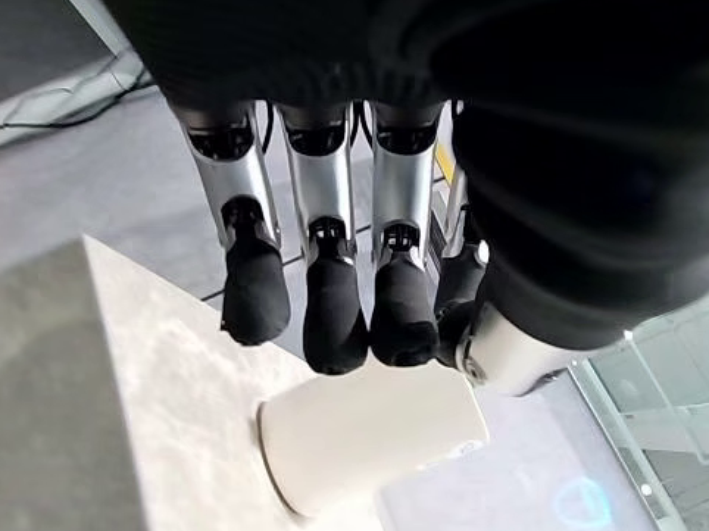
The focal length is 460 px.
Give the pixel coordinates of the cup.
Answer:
(368, 430)

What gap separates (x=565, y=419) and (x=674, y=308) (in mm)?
632

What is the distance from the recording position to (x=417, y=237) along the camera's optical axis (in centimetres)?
13.0

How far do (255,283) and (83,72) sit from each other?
0.85 metres

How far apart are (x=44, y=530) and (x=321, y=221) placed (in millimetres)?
155

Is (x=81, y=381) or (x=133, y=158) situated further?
(x=133, y=158)

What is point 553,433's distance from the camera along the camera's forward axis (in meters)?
0.60

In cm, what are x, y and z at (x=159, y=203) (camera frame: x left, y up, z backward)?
(30.8, 9.6, -75.8)

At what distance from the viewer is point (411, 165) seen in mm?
115

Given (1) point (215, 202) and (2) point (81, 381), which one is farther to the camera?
(2) point (81, 381)

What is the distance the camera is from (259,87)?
63mm

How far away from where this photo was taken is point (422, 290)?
126mm

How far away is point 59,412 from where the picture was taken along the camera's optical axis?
0.18m

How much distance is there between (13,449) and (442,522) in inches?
20.64

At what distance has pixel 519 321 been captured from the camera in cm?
9.1

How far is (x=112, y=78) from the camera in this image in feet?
2.66

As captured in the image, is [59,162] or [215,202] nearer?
[215,202]

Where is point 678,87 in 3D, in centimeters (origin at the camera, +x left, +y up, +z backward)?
(-2.7, 1.5, -3.8)
